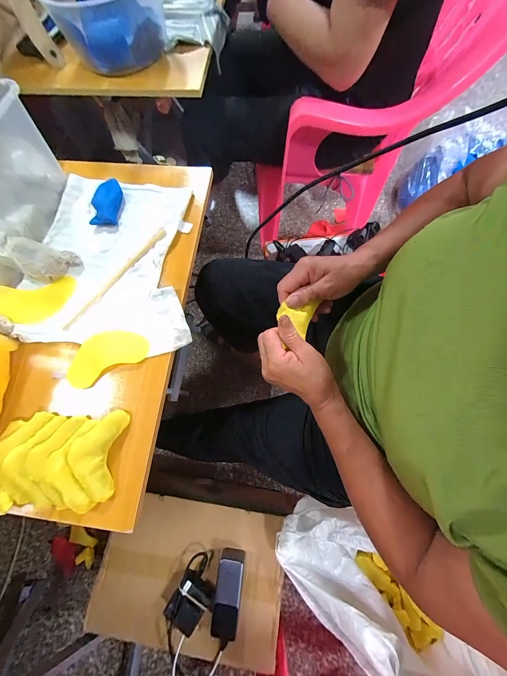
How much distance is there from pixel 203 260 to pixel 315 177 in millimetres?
491

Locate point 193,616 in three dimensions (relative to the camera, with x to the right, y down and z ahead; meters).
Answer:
(-0.125, 0.578, 0.510)

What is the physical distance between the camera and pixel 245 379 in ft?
2.843

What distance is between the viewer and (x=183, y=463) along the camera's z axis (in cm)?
67.2

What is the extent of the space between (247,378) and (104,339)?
55.1 cm

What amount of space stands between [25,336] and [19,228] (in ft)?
0.575

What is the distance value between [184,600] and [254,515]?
0.686 ft

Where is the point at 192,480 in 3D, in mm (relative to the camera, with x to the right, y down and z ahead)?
(-161, 375, 648)

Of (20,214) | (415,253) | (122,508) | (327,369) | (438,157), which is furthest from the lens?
(438,157)

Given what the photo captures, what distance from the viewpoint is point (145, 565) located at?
22.01 inches

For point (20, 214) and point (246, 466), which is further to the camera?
point (246, 466)

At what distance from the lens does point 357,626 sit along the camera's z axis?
0.443 metres

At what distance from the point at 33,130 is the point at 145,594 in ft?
3.013

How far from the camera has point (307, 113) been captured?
1.606ft

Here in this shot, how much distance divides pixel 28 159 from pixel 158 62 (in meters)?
0.326

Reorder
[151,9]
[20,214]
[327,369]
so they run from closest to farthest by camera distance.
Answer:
[327,369] < [20,214] < [151,9]

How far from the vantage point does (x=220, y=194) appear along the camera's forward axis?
1068 mm

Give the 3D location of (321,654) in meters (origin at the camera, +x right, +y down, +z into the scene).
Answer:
(0.177, 0.823, 0.640)

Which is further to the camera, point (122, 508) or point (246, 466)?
point (246, 466)

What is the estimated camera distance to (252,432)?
77.1cm

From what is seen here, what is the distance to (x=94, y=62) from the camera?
1.545 feet

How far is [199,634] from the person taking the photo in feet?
1.740

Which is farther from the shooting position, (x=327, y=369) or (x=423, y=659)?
(x=423, y=659)
